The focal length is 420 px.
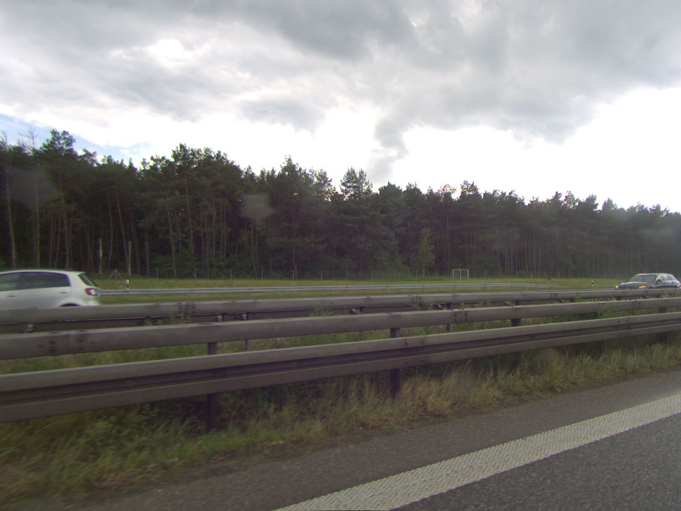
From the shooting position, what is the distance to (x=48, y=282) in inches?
440

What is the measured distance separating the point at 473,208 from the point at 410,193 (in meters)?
10.5

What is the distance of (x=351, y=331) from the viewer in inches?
191

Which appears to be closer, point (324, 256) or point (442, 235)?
point (324, 256)

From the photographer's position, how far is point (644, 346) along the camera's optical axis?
6628 millimetres

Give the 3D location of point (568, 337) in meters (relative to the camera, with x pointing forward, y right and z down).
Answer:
(5.88, 3.26, 1.12)

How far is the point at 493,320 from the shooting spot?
18.3 feet

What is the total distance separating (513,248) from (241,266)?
4776 cm

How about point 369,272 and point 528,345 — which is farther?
point 369,272

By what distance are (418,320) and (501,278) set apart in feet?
167

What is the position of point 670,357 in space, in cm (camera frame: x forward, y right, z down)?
(611, 496, 148)

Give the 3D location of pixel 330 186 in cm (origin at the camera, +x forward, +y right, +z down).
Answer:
(6038, -145, -948)

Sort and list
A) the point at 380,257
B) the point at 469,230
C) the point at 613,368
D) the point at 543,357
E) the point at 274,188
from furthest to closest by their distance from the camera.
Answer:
the point at 469,230, the point at 380,257, the point at 274,188, the point at 543,357, the point at 613,368

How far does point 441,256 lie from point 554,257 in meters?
20.5

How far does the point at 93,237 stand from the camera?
5073 cm

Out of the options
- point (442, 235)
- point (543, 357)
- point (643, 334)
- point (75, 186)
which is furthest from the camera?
point (442, 235)

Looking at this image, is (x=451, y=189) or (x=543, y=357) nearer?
(x=543, y=357)

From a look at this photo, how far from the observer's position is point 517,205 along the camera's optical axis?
224ft

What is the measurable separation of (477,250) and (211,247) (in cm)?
3956

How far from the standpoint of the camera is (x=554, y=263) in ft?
247

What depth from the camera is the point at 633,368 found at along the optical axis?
5581 millimetres

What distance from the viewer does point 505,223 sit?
2645 inches

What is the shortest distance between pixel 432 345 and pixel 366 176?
52.6m
